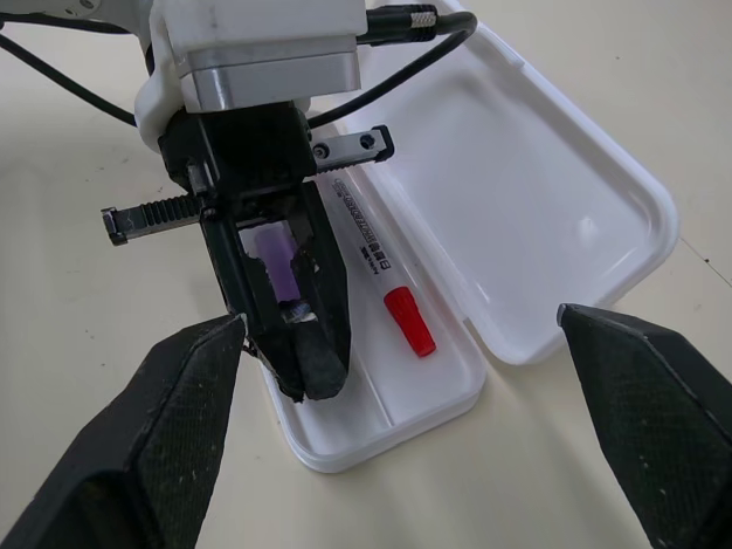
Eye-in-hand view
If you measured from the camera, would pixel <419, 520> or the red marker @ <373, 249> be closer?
pixel <419, 520>

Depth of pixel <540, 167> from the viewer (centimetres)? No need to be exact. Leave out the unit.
18

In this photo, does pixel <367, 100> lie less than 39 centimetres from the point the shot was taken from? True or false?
true

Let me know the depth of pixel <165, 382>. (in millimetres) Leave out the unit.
68

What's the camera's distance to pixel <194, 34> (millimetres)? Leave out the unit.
100

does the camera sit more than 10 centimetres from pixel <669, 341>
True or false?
false

